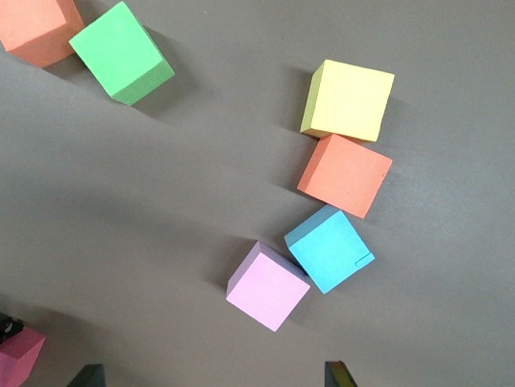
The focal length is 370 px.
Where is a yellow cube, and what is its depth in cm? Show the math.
Position in the image: (348, 100)
Edges: (340, 133), (355, 66)
Apparent size = √((355 − 340)² + (133 − 66)²) = 69 px
Real size ≈ 5.9 cm
Depth = focal length × real size / apparent size = 370 × 5.9 / 69 = 31.6 cm
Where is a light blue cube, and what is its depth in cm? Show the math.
Position in the image: (329, 248)
Edges: (307, 219), (348, 276)
Apparent size = √((348 − 307)² + (276 − 219)²) = 70 px
Real size ≈ 7.2 cm
Depth = focal length × real size / apparent size = 370 × 7.2 / 70 = 38.1 cm
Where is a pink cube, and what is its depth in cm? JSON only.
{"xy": [267, 286], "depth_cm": 36.2}
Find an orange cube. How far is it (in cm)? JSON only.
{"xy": [346, 176], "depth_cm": 34.3}
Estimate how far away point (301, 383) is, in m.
0.446
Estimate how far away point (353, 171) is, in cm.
34.2
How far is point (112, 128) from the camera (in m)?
0.398
